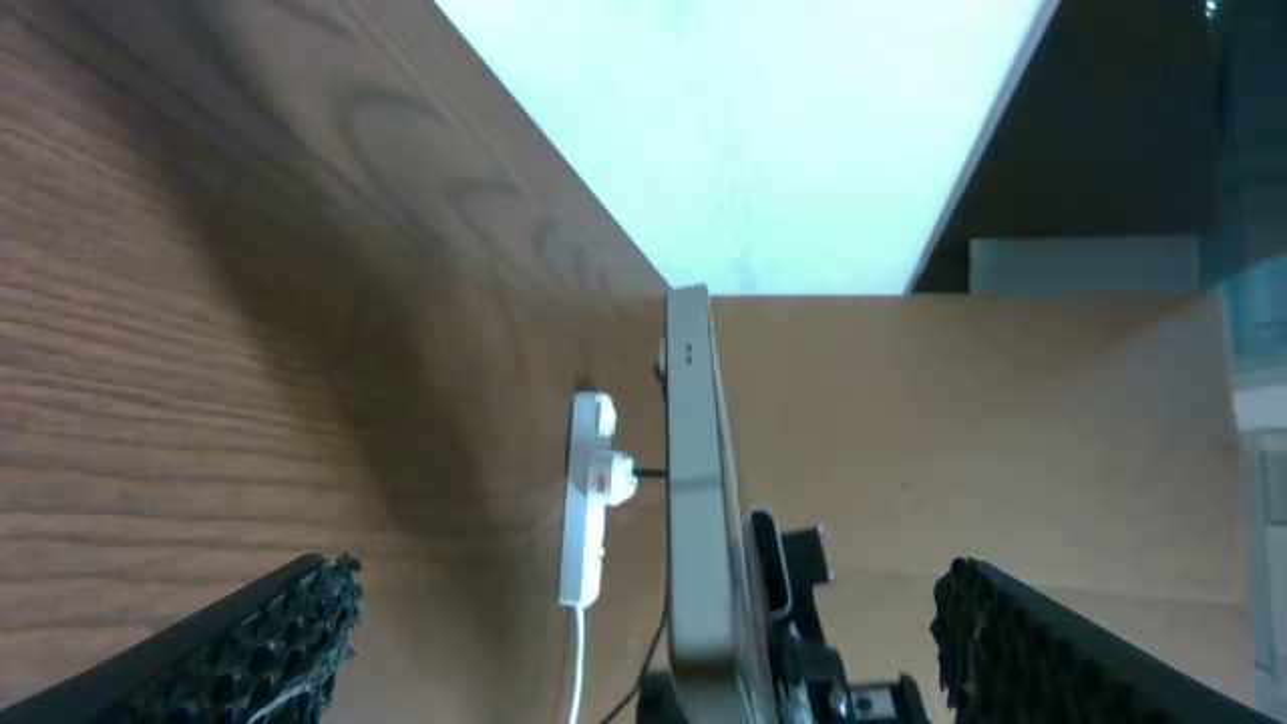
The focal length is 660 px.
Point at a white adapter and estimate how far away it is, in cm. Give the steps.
Position in the image: (600, 469)
Edge pixels: (594, 600), (606, 394)
Apparent size = √((606 - 594)² + (600 - 394)²) = 206 px
Real size ≈ 20.5 cm
Depth = focal length × real size / apparent size = 660 × 20.5 / 206 = 65.7 cm
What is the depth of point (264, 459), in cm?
28.6
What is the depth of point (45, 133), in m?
0.202
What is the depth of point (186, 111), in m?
0.246
